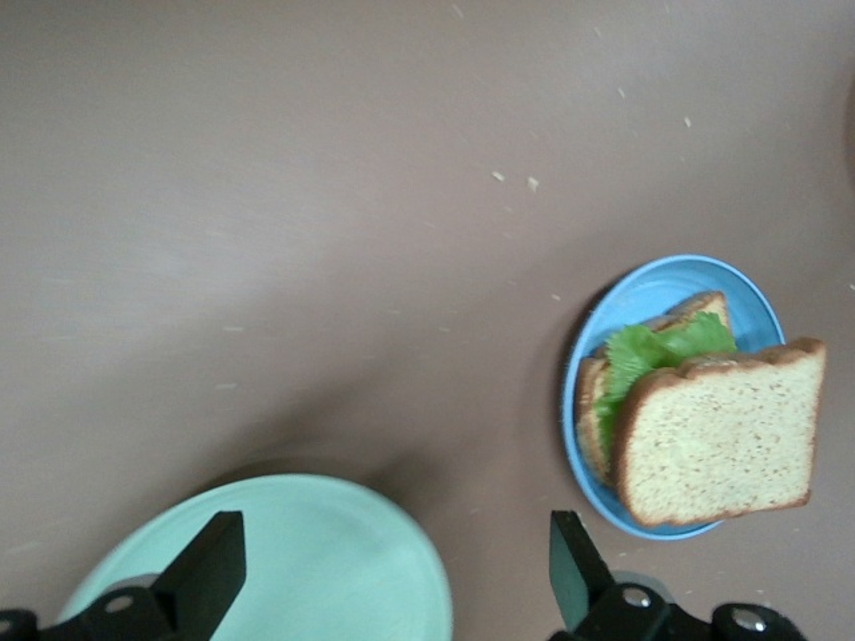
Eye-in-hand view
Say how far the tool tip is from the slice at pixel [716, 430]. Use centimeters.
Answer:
Around 24.4 cm to the slice at pixel [716, 430].
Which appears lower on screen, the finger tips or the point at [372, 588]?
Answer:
The point at [372, 588] is lower in the image.
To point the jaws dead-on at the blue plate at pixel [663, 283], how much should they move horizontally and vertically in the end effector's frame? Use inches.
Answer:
You'd move 6.9 in to the right and 2.9 in up.
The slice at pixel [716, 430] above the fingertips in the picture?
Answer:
Yes.
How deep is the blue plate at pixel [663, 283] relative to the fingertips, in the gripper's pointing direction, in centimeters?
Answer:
Around 21.2 cm forward.
